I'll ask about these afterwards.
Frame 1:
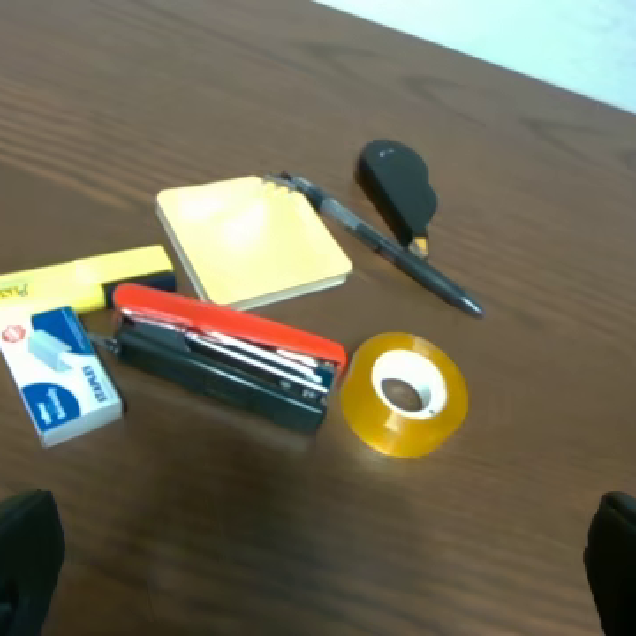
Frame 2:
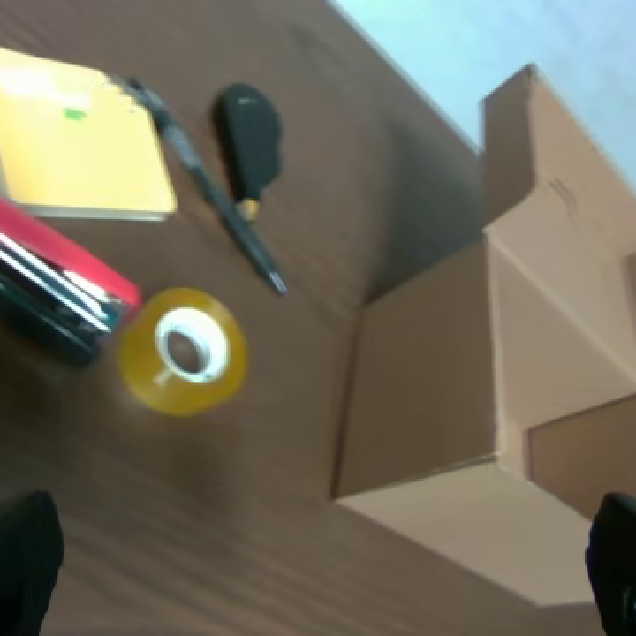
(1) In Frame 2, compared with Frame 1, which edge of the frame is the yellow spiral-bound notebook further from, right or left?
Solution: Right
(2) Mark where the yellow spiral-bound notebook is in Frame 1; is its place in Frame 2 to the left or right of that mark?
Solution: Left
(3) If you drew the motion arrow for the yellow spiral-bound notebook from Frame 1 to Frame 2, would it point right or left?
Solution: Left
